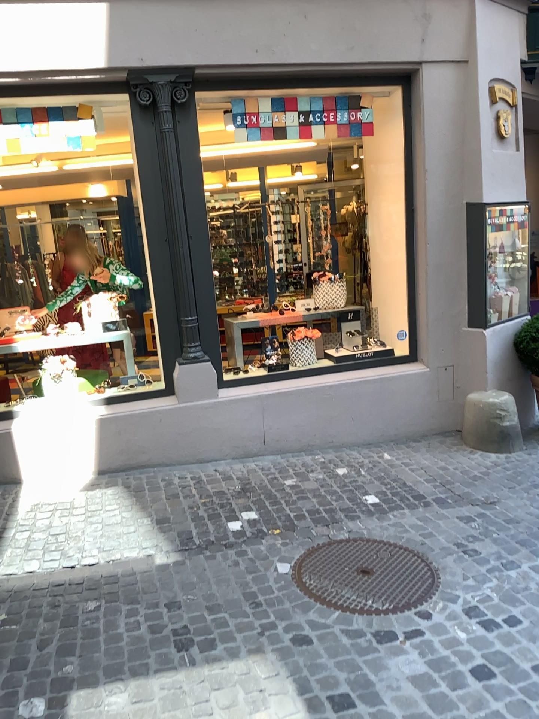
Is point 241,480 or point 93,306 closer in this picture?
point 241,480

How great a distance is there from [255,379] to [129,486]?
1261 mm

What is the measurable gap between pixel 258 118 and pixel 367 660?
356 centimetres

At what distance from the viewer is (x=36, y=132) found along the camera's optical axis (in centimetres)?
402

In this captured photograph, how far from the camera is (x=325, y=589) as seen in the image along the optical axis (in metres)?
2.86

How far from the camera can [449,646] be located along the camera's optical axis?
7.96 ft

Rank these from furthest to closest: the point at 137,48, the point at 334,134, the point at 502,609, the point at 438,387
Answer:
the point at 438,387, the point at 334,134, the point at 137,48, the point at 502,609

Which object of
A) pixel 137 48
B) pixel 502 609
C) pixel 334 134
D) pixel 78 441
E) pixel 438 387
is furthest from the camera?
pixel 438 387

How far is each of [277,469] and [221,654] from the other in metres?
2.07

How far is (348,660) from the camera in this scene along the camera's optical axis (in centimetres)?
235

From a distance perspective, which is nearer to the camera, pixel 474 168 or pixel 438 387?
pixel 474 168

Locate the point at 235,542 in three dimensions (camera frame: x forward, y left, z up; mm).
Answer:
(3391, 196, -1043)

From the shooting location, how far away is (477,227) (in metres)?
4.73

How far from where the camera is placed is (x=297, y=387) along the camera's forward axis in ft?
15.3

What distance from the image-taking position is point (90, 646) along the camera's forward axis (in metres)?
2.49

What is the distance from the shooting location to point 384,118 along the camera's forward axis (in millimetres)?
4836

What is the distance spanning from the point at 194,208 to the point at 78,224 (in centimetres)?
101

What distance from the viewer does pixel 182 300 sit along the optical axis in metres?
4.45

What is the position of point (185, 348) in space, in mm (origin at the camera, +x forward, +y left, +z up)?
(4535, 644, 69)

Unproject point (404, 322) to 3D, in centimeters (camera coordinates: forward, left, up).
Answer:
(498, -111, 28)

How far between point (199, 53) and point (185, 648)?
3.56 m

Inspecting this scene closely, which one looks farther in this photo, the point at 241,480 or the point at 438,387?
the point at 438,387

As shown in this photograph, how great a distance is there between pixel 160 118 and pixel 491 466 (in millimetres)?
3391
